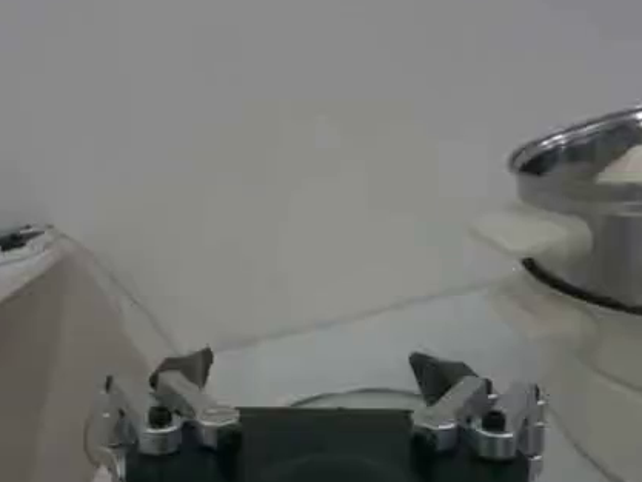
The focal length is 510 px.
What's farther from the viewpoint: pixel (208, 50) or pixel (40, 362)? pixel (40, 362)
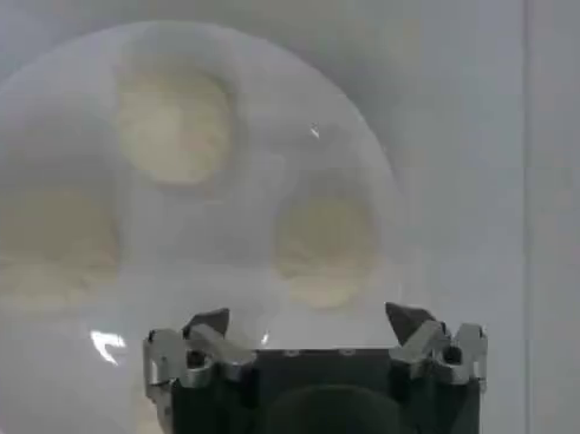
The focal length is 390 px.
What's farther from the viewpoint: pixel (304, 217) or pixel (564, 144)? pixel (564, 144)
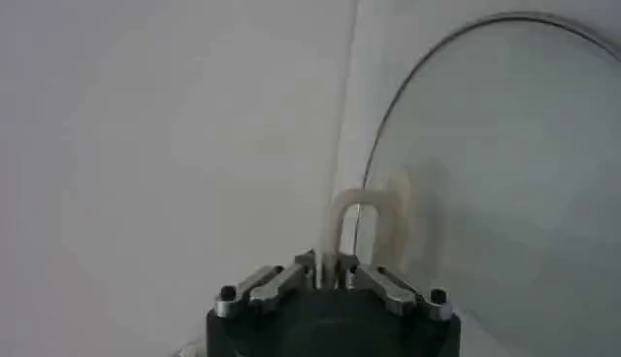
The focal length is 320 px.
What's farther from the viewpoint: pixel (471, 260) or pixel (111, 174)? pixel (111, 174)
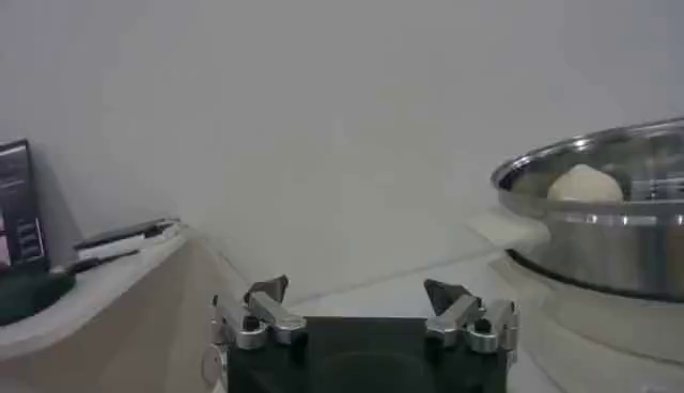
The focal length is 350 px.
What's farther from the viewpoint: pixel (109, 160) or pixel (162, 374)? pixel (162, 374)
